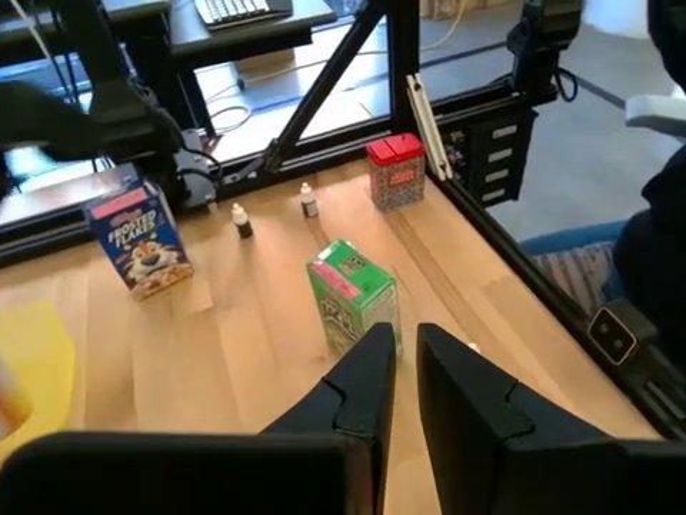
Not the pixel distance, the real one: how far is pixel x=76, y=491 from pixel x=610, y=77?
~2.950m
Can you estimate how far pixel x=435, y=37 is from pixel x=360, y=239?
~2.715m
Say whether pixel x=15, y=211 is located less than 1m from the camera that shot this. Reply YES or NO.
YES
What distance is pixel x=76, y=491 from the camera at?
~0.037m
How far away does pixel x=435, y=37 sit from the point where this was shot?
~2.876m
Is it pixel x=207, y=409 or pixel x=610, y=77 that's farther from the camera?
Pixel x=610, y=77
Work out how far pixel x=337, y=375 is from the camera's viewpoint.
~0.076m
